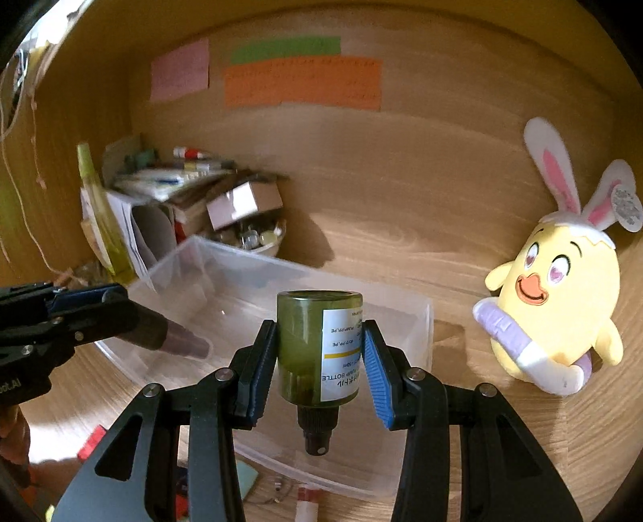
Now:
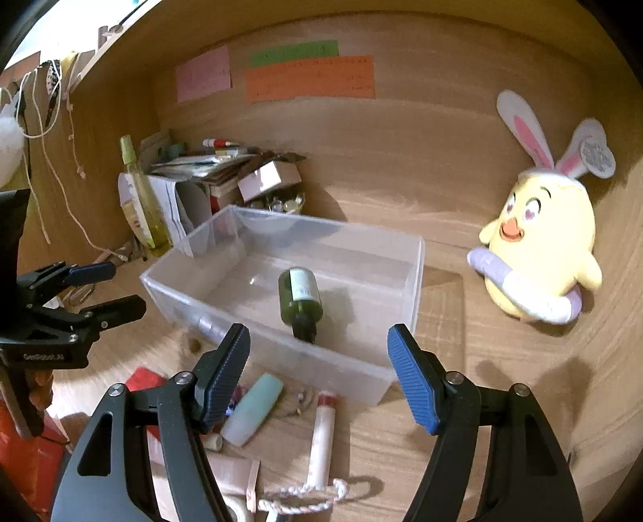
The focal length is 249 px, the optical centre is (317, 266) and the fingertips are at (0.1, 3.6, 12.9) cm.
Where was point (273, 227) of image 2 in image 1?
[245, 264]
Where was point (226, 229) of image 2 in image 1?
[192, 261]
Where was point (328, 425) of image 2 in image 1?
[311, 518]
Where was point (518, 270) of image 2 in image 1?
[537, 339]
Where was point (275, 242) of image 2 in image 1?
[247, 280]
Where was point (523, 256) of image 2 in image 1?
[544, 324]
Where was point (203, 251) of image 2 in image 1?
[168, 284]
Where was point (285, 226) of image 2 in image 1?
[259, 264]
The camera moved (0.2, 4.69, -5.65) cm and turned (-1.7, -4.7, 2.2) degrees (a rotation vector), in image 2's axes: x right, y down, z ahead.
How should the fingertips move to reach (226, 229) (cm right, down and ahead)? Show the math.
In image 1: (192, 261)
Lens distortion: too large to triangulate
Depth ≈ 32.0 cm
Right of the camera ≈ -12.4 cm
Down from the camera ≈ -5.1 cm
From the fingertips = (right, down, depth) - fingertips = (-12.4, -5.1, 32.0) - (0.1, 3.6, 12.9) = (-12.5, -8.7, 19.1) cm
Would the fingertips close on that exact spot? no
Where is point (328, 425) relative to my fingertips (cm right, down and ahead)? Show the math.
In image 1: (311, 518)
Lens distortion: too large to triangulate
Depth ≈ 16.3 cm
Right of the camera ≈ 0.8 cm
Down from the camera ≈ 12.3 cm
From the fingertips = (right, down, depth) - fingertips = (0.8, 12.3, 16.3) - (0.1, 3.6, 12.9) = (0.7, 8.7, 3.4) cm
Would the fingertips close on that exact spot? no
